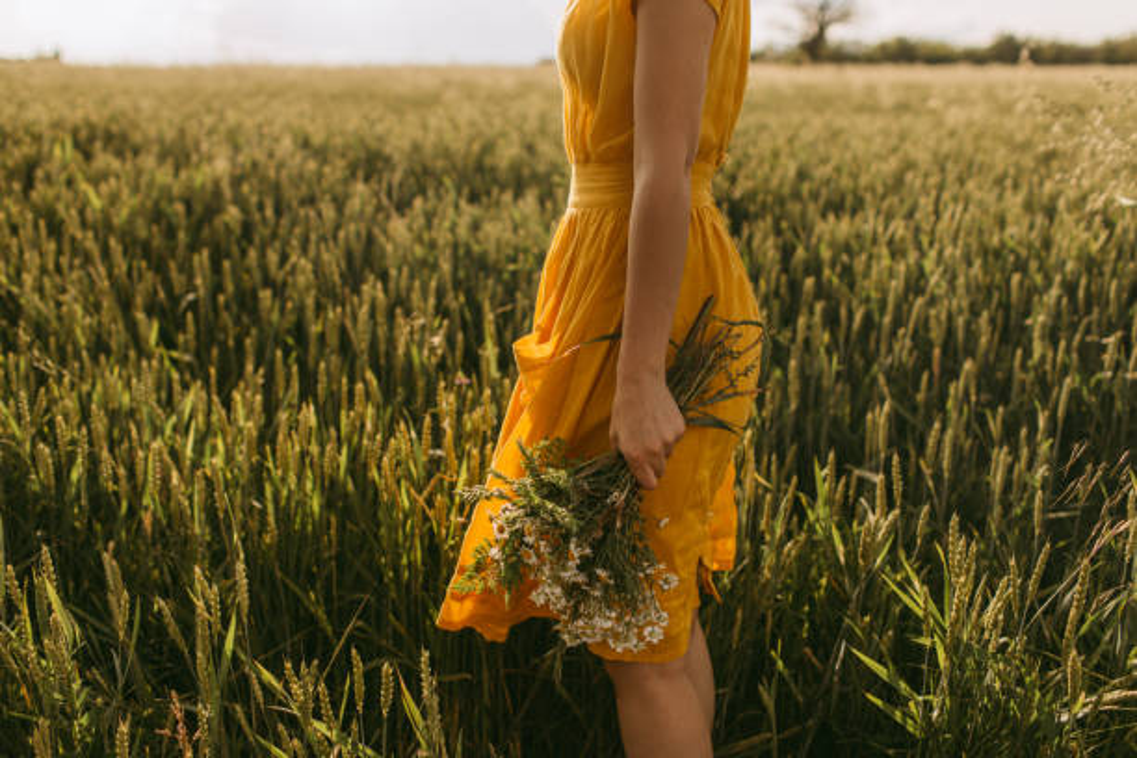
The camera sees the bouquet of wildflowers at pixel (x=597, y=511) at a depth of 5 feet.
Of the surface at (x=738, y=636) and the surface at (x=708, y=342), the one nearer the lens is the surface at (x=708, y=342).
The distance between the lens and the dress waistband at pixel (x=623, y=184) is 5 feet.
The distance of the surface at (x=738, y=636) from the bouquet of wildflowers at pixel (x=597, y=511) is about 2 feet.
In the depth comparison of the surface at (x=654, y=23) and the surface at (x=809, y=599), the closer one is the surface at (x=654, y=23).
